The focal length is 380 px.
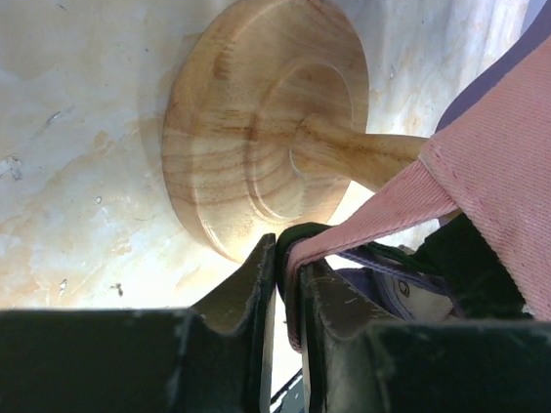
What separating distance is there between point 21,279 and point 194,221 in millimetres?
72

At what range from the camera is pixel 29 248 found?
0.147 meters

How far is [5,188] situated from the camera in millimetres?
134

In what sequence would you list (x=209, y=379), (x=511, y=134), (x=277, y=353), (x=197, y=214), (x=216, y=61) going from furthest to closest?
1. (x=277, y=353)
2. (x=197, y=214)
3. (x=216, y=61)
4. (x=511, y=134)
5. (x=209, y=379)

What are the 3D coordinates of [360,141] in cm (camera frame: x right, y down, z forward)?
(4.2, -3.2, 18.7)

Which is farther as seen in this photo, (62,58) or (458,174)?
(62,58)

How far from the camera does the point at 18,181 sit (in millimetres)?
136

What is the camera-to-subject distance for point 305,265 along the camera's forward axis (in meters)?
0.114

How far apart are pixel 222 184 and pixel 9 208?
3.22 inches

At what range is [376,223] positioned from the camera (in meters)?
0.105

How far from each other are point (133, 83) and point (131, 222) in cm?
6.2

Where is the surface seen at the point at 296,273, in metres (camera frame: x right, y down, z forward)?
(0.007, 0.021, 0.119)

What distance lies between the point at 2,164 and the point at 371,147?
148 mm

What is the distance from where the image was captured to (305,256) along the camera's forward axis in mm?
117

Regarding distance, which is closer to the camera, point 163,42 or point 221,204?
point 163,42

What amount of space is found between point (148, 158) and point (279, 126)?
6.5 cm

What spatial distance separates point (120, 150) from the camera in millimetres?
161

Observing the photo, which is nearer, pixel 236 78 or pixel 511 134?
pixel 511 134

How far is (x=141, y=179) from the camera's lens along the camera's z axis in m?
0.172

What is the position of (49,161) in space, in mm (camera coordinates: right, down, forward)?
(-84, -17, 142)

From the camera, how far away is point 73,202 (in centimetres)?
15.3

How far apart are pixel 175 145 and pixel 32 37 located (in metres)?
0.063

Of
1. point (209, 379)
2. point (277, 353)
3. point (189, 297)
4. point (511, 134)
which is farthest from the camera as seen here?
point (277, 353)
